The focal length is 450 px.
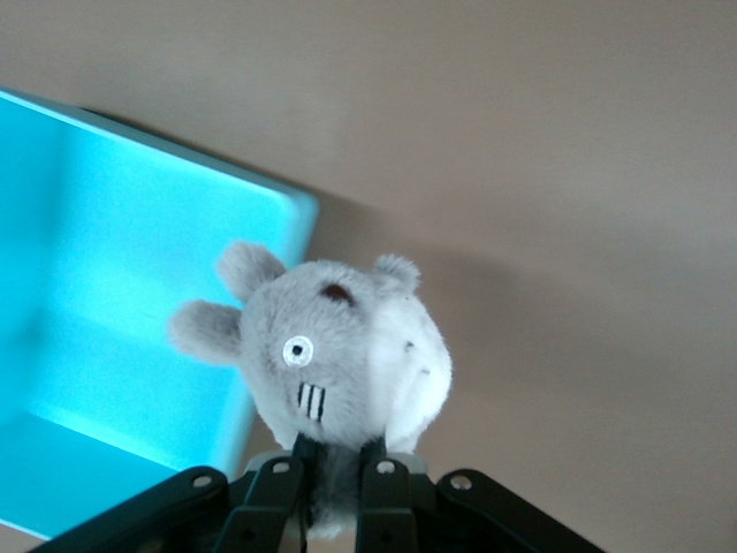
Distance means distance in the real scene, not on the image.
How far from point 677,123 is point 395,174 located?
205mm

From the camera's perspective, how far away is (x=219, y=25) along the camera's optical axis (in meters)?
0.332

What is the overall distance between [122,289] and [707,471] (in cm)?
53.5

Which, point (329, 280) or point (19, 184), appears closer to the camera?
point (329, 280)

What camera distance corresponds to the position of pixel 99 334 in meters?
0.411

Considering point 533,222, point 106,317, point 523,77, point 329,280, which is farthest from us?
point 106,317

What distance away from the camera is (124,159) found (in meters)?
0.366

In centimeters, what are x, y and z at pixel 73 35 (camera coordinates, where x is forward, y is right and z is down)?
(34.5, -23.3, -19.2)

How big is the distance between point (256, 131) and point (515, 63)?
20.0cm

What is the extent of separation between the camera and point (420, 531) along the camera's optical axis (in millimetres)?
108

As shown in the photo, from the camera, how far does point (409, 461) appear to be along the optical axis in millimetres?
130

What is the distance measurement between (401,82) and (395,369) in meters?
0.261

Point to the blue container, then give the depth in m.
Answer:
(115, 288), 0.397 m

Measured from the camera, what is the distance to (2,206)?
0.343 meters

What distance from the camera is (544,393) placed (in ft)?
1.241

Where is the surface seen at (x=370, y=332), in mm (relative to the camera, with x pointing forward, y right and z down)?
(134, -1, 15)

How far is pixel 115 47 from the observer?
0.344 m

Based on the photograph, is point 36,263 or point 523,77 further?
point 36,263
